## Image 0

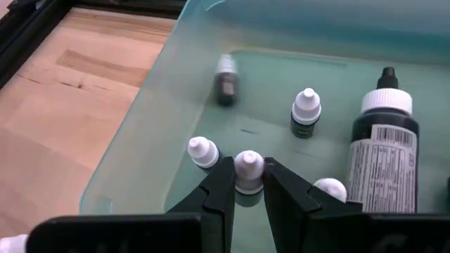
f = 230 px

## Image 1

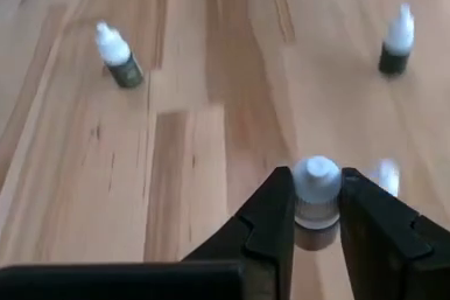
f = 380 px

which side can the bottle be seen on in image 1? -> left
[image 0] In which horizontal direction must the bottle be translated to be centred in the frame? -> left
